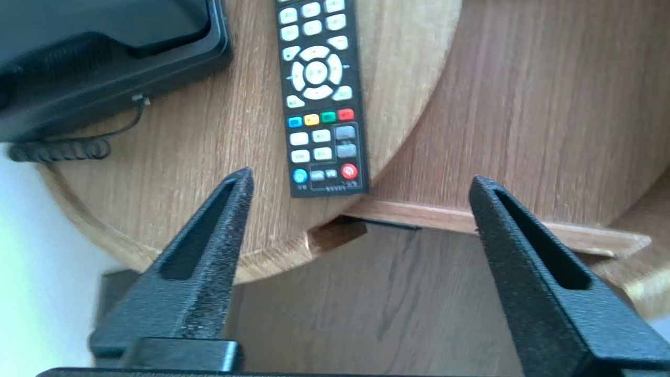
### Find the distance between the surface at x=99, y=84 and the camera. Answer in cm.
21.8cm.

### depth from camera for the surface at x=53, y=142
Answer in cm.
26.2cm.

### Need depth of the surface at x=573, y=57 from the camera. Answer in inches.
10.1in.

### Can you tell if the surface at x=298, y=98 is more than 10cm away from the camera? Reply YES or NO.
YES.

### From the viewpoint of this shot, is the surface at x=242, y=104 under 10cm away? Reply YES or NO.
NO.

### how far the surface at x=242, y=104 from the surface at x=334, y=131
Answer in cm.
7.6cm.

